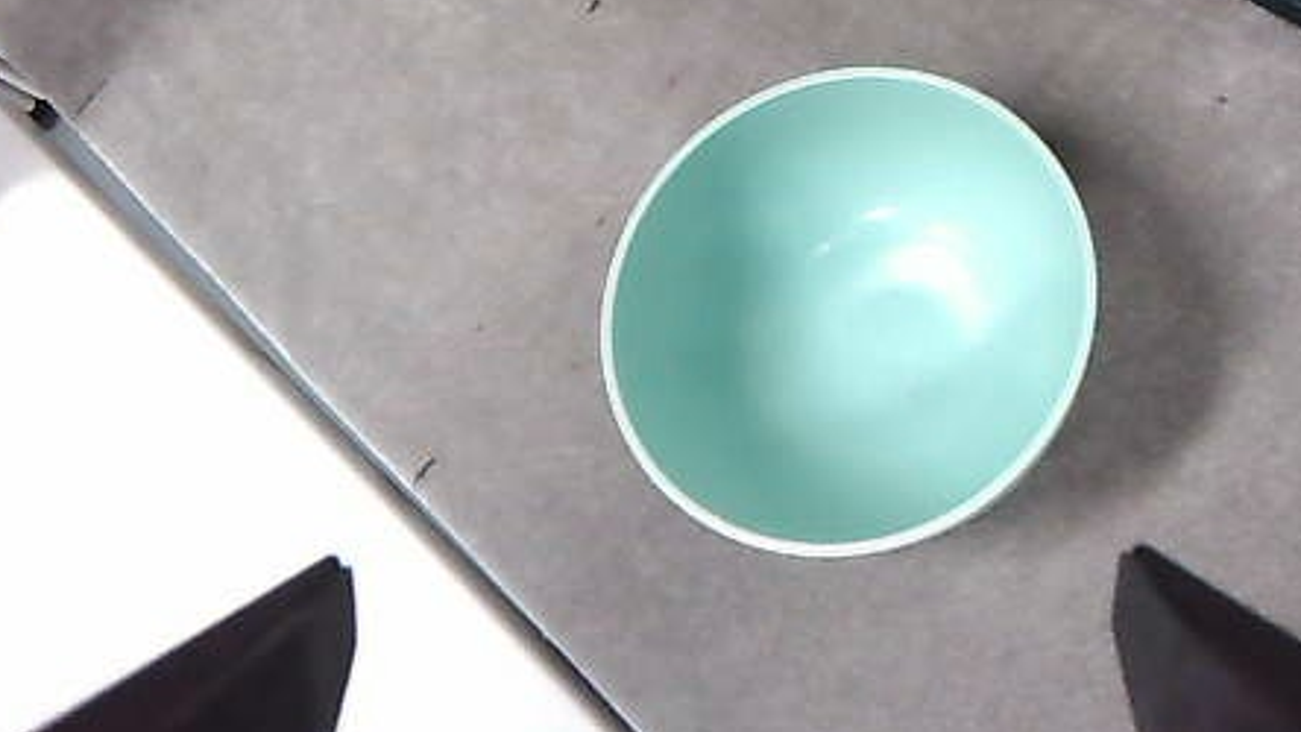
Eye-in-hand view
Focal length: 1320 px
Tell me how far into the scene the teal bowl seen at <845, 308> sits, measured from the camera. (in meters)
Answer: 0.362 m
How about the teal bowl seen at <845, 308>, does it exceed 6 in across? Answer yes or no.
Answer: no
